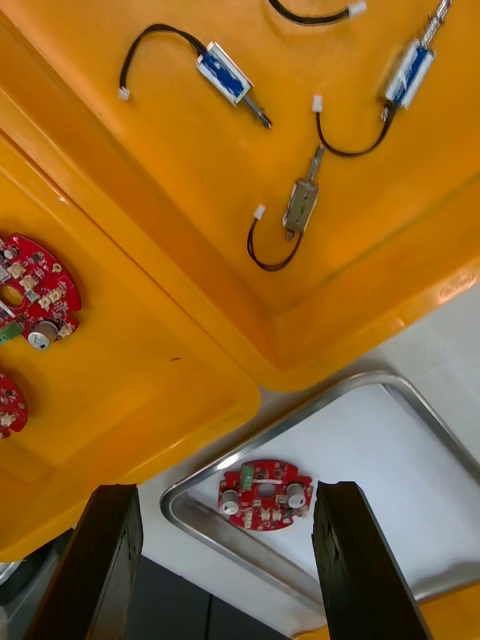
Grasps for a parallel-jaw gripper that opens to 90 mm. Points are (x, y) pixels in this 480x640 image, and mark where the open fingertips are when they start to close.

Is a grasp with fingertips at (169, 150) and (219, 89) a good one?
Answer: No

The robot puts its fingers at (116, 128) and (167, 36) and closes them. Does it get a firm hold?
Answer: No

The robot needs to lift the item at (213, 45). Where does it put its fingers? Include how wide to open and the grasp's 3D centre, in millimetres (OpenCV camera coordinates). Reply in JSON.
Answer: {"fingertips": [[204, 104], [250, 50]], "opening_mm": 37, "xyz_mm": [-2, -131, 220]}

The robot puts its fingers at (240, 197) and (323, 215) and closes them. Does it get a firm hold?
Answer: Yes

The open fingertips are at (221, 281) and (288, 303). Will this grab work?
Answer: No

